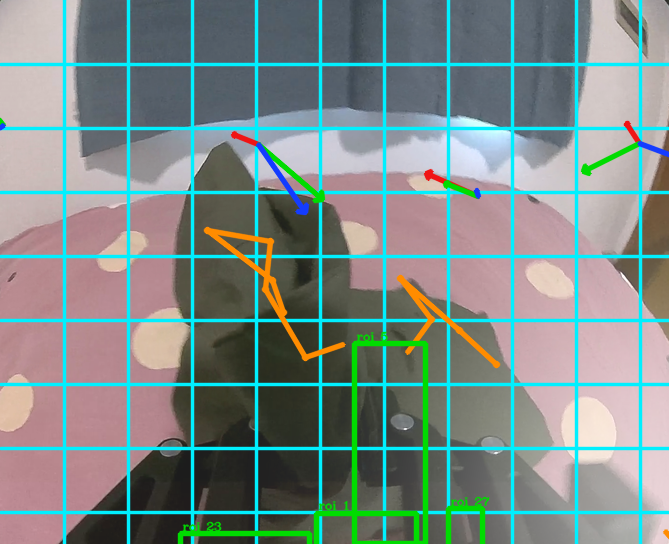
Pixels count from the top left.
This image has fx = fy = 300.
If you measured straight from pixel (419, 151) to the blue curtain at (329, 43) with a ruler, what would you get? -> Measured point to point, pixel (419, 151) and the blue curtain at (329, 43) are 42 centimetres apart.
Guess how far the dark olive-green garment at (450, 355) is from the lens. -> From the look of it, the dark olive-green garment at (450, 355) is 27 centimetres from the camera.
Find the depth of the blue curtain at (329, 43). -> The range from the camera to the blue curtain at (329, 43) is 51 centimetres.
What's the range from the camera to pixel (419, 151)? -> The z-distance from the camera to pixel (419, 151) is 80 centimetres.
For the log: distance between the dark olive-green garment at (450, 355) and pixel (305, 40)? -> The distance of the dark olive-green garment at (450, 355) from pixel (305, 40) is about 65 centimetres.
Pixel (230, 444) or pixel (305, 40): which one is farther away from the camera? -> For pixel (230, 444) versus pixel (305, 40), the deeper object is pixel (305, 40).
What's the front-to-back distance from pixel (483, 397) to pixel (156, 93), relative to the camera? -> Relative to the camera, pixel (156, 93) is deeper than pixel (483, 397) by 23 centimetres.
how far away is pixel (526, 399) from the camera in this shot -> Relative to the camera, pixel (526, 399) sits at a depth of 23 centimetres.
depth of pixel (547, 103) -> Pixel (547, 103) lies at roughly 61 centimetres from the camera.
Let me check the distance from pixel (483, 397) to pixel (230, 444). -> The 3D distance between pixel (483, 397) and pixel (230, 444) comes to 25 centimetres.
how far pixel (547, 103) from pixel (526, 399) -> The segment joining pixel (547, 103) and pixel (526, 399) has a length of 88 centimetres.
